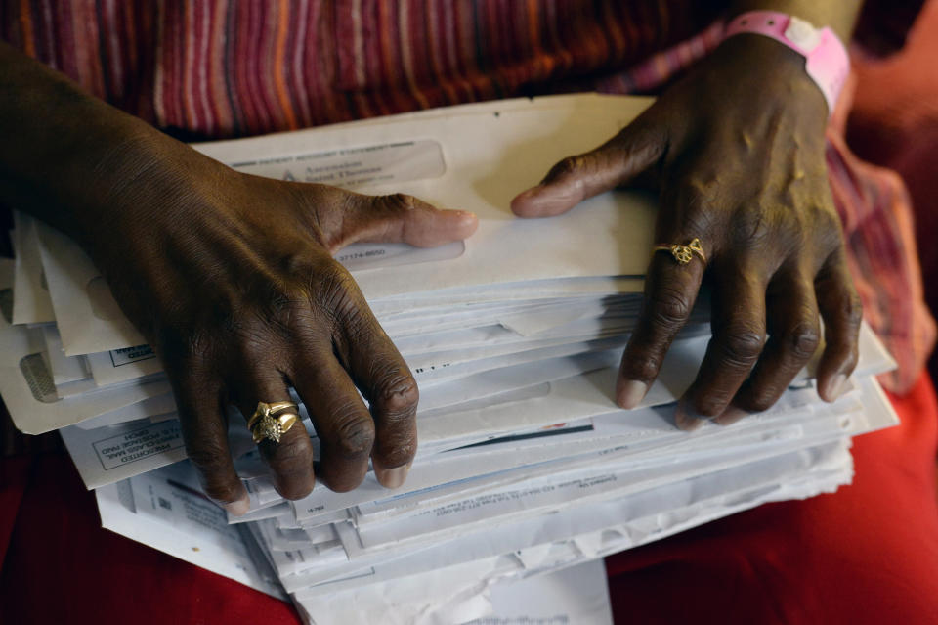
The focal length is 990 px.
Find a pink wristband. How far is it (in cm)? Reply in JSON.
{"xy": [803, 43], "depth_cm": 48.7}
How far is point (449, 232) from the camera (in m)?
0.414
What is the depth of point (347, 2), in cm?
49.6
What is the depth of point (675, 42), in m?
0.564
